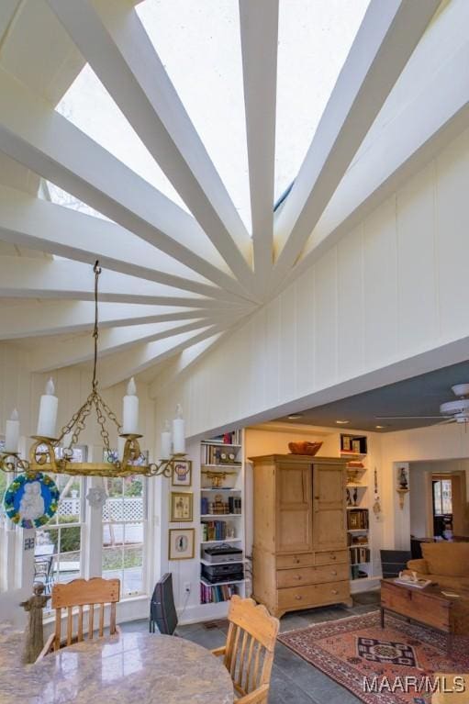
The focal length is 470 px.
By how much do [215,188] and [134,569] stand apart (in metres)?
4.79

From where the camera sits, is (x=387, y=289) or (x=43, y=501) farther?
(x=43, y=501)

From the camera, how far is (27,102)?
1.29 m

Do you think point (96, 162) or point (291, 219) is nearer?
point (96, 162)

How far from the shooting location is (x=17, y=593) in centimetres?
409

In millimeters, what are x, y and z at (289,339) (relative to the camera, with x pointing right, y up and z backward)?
(302, 71, -2578)

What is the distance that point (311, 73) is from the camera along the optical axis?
1616mm

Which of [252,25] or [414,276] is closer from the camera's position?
[252,25]

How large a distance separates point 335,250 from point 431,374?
165 centimetres

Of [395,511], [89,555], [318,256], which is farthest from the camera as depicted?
[395,511]

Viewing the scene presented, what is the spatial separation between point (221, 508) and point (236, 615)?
2.87 meters

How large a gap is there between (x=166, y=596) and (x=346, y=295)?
2.61 meters

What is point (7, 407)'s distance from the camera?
4107 millimetres

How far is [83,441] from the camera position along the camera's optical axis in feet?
16.1

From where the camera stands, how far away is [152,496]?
5396mm

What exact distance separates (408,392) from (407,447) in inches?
117

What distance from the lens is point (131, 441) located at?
1.99 m

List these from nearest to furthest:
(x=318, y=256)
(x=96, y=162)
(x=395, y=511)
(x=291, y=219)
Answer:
(x=96, y=162) < (x=291, y=219) < (x=318, y=256) < (x=395, y=511)

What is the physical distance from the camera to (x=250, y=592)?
5708mm

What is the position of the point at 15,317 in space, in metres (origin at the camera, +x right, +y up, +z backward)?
(-1.39, 0.22, -2.99)

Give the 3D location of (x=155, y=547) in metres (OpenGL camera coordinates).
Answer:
(-0.88, -2.18, -5.24)

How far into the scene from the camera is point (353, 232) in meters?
2.03

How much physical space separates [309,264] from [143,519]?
13.5ft
